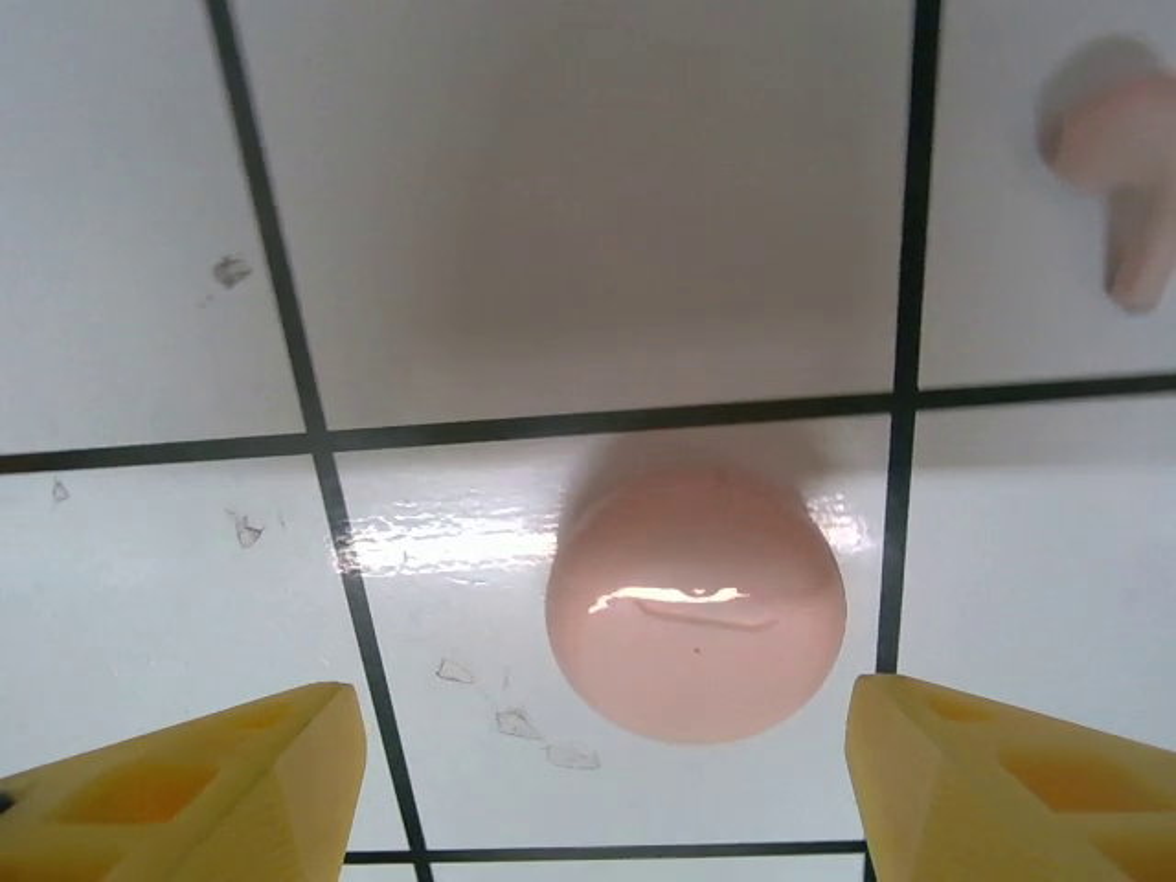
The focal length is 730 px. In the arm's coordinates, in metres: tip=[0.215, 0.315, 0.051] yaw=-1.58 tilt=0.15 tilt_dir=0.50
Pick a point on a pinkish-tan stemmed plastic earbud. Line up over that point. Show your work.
Pinkish-tan stemmed plastic earbud: pixel (1118, 157)
Spot straight below the gripper: (612, 615)
Offset right in the picture ≈ 0.072 m
Offset up in the picture ≈ 0.068 m
Picture right, in the arm's axes = (cos(yaw), sin(yaw)) = (cos(-1.58), sin(-1.58)) = (-0.009, -1.000)
Picture up, in the arm's axes = (-sin(yaw), cos(yaw)) = (1.000, -0.009)
Move = offset right · picture right + offset up · picture up = 0.072 · (-0.009, -1.000) + 0.068 · (1.000, -0.009) = (0.067, -0.073) m
Target = tip + move = (0.215, 0.315) + (0.067, -0.073) = (0.282, 0.242) m
Length of the move = √(0.067² + (-0.073)²) = 0.099 m
Lined up already (within 0.02 m)? 0.099 ≥ 0.02, so no
